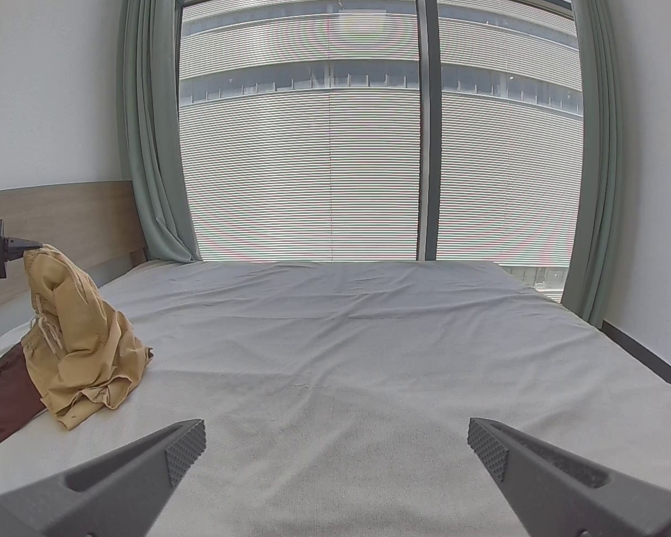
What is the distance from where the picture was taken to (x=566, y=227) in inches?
54.85

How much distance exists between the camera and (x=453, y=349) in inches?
24.86

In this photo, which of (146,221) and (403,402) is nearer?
(403,402)

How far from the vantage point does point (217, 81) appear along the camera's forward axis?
4.417ft

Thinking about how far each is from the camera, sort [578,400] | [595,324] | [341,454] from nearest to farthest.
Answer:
[341,454] → [578,400] → [595,324]

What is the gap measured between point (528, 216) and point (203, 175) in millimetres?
1839

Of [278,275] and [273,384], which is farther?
[278,275]

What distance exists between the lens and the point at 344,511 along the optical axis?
27.7 cm

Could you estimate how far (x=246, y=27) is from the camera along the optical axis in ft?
4.19

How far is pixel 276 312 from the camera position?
856mm

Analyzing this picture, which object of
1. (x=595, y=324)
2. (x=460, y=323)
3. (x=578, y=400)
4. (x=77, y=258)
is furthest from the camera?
(x=595, y=324)

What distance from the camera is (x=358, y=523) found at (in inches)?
10.26

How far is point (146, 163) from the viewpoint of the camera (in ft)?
4.19

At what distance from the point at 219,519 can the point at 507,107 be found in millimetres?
1881

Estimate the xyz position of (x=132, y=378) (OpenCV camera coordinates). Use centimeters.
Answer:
(-42.6, 22.5, 49.0)

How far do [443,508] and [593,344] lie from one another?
667 mm

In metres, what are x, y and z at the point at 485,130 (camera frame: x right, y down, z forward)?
(0.790, -0.732, 1.309)

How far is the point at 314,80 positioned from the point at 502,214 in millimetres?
1245

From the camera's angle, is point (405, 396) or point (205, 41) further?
point (205, 41)

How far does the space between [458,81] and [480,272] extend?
0.99 metres

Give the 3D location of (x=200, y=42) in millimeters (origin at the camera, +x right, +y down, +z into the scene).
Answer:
(-775, -1308, 1286)

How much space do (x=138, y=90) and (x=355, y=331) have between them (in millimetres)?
1613

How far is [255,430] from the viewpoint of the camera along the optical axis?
1.350 feet
